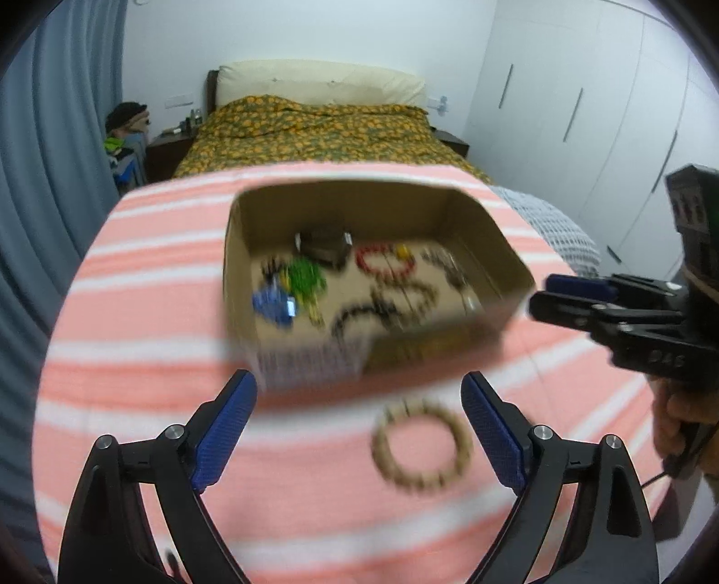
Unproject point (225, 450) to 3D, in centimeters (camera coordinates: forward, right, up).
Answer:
(7.4, -4.5, -5.3)

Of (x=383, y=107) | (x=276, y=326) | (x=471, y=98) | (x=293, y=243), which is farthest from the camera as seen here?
(x=471, y=98)

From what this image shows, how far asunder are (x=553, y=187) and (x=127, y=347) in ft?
7.793

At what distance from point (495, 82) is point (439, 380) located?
2.826 metres

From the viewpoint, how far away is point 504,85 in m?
1.736

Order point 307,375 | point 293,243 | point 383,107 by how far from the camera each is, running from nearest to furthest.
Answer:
point 307,375, point 293,243, point 383,107

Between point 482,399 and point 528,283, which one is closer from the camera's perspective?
point 482,399

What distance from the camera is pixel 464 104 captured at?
86.40 inches

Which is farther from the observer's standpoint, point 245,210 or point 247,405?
point 245,210

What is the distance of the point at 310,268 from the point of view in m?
0.310

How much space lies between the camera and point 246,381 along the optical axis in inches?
4.00

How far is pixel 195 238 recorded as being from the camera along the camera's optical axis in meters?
0.343

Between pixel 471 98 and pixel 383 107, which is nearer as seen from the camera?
pixel 383 107

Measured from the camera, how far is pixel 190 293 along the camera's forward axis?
0.278 meters

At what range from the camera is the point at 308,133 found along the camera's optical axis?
1.573m

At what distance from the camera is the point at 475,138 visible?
2.298m

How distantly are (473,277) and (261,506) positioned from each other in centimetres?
34.4

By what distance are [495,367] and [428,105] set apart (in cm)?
265.4

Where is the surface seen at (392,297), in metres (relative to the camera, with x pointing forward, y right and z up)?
(0.309, 0.037, -0.006)

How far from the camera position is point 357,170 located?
0.556m

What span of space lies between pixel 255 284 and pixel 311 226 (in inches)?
3.97

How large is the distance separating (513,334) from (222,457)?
337 millimetres

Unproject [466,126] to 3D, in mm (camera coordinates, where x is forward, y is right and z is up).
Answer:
(2368, 1109, 1714)
